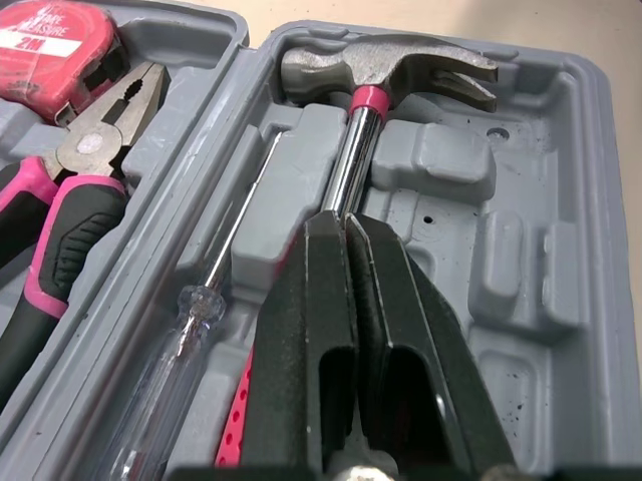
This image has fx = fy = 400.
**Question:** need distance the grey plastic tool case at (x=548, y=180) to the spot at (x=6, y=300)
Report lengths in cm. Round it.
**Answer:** 17 centimeters

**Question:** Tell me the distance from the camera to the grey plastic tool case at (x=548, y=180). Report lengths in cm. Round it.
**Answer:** 12 centimeters

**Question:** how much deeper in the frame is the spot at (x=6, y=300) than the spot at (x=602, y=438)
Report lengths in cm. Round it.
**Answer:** 4 centimeters

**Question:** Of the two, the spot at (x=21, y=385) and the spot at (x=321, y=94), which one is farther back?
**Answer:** the spot at (x=321, y=94)

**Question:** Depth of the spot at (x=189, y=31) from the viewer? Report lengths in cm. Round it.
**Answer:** 16 centimeters

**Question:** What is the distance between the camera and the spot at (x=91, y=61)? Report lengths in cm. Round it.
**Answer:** 15 centimeters

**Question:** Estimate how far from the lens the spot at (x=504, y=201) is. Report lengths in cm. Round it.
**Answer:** 12 centimeters

